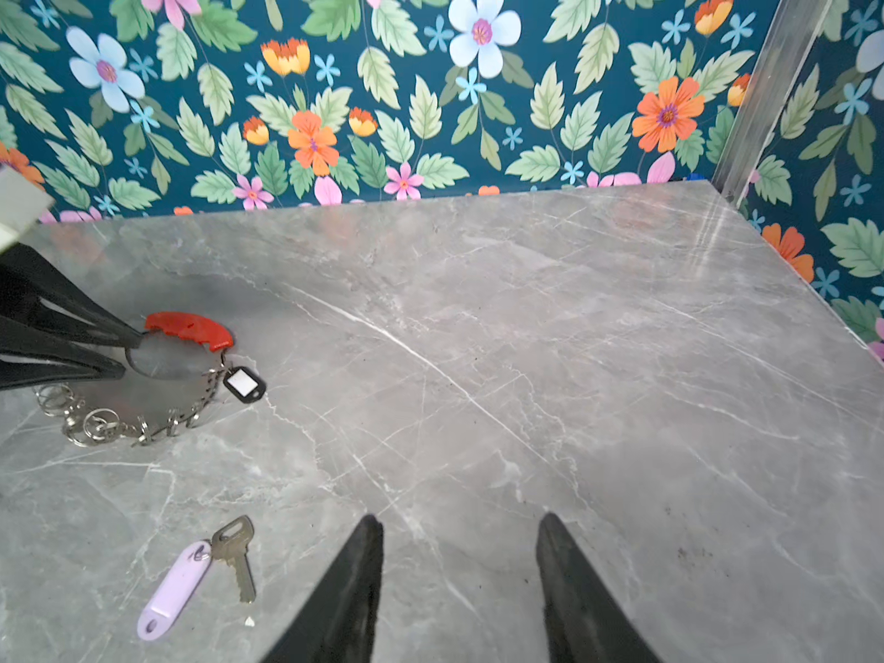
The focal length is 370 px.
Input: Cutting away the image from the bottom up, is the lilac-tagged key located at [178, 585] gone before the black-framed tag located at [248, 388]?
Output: yes
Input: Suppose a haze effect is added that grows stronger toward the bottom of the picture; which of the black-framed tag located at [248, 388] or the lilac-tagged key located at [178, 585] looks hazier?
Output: the lilac-tagged key
